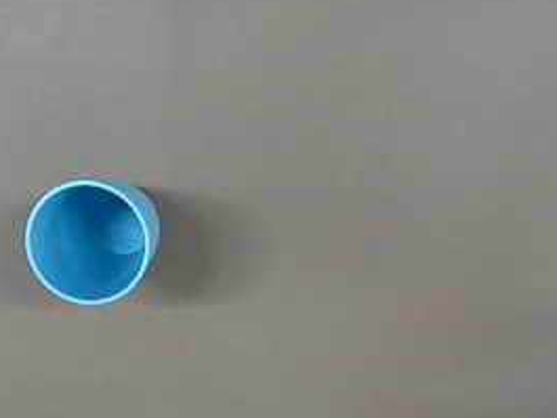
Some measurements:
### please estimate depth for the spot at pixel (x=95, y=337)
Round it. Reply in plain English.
Judging by eye, the spot at pixel (x=95, y=337) is 63 centimetres from the camera.

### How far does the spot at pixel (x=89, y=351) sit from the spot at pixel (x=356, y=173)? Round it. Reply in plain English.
The 3D distance between the spot at pixel (x=356, y=173) and the spot at pixel (x=89, y=351) comes to 25 centimetres.

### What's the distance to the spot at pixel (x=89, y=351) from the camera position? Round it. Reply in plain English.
The spot at pixel (x=89, y=351) is at a depth of 63 centimetres.

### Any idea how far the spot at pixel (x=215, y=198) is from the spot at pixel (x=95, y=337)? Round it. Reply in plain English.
The straight-line distance between the spot at pixel (x=215, y=198) and the spot at pixel (x=95, y=337) is 14 centimetres.

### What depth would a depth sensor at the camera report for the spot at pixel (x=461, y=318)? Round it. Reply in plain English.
Looking through the camera, the spot at pixel (x=461, y=318) is about 62 centimetres away.

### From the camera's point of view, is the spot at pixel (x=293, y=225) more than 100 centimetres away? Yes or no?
no

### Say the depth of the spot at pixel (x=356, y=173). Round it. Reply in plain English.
Along the camera's viewing axis, the spot at pixel (x=356, y=173) is 61 centimetres out.

